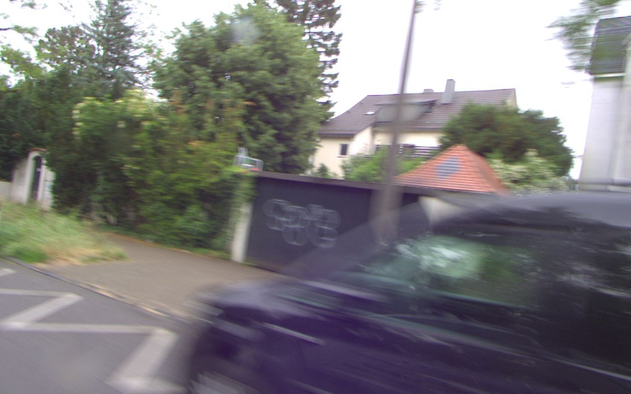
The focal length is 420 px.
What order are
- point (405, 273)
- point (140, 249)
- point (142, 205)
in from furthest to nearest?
point (142, 205) → point (140, 249) → point (405, 273)

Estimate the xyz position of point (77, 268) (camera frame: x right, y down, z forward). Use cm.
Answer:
(-440, 127, 791)

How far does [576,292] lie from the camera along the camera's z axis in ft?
5.41

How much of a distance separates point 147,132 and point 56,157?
5573mm

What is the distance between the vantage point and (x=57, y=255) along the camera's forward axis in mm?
8446

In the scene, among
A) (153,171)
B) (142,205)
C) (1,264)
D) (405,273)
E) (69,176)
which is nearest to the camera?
(405,273)

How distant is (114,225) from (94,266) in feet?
21.8

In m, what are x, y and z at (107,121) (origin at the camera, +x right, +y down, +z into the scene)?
(-6.86, -2.37, 14.37)

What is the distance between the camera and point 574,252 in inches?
67.2

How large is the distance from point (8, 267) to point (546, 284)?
8.80 metres

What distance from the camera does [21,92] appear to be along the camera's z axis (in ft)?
61.2

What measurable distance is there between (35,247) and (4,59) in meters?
10.7

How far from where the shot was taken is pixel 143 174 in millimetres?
12872

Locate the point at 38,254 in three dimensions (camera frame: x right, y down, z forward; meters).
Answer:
(-5.30, 1.06, 8.24)

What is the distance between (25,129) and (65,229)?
489 inches

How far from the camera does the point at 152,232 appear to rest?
12759 millimetres

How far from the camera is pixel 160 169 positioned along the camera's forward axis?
1317cm

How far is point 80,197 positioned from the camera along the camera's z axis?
51.6 ft

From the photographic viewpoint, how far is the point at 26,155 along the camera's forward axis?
1939 centimetres

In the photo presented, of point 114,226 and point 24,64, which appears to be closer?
point 114,226

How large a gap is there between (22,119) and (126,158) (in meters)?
9.50

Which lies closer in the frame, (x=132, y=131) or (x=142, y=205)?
(x=132, y=131)
